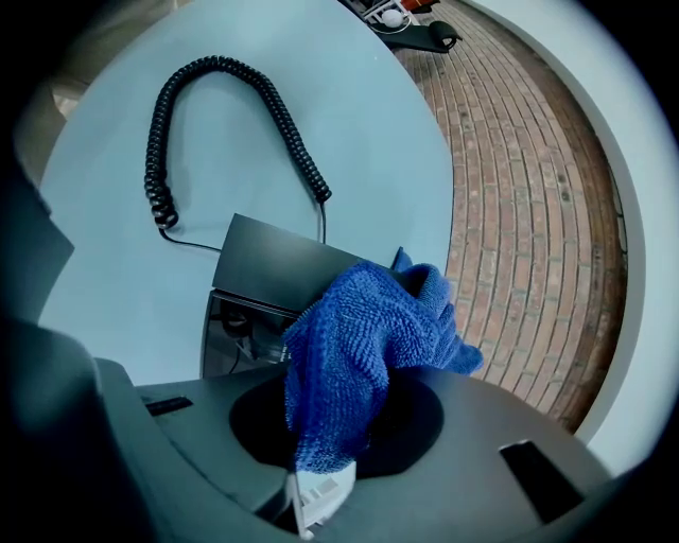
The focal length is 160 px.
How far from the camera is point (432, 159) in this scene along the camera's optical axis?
1.108ft

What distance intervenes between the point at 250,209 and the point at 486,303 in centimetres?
64.6

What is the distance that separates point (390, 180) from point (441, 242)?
33.8 centimetres

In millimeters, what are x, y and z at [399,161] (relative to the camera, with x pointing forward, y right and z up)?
(226, 100, 179)

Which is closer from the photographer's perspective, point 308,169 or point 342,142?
point 308,169

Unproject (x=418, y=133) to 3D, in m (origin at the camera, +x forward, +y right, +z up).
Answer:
(0.274, 0.179, 0.310)

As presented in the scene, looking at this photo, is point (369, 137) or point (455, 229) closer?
point (369, 137)

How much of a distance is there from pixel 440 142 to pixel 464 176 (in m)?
0.187

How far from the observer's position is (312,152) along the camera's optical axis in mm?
127

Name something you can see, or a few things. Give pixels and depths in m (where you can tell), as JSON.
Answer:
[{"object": "cloth", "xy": [359, 345]}, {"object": "dark telephone", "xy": [277, 267], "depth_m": 0.088}]

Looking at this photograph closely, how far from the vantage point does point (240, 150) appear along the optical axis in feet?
0.296

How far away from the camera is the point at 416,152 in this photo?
0.269 meters

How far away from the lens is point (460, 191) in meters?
0.496

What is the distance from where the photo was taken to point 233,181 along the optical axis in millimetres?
93

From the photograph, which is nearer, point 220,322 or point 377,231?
point 220,322

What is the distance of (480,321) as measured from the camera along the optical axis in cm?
41.7

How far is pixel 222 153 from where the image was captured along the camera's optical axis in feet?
0.272

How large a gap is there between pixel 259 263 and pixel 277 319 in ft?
0.113
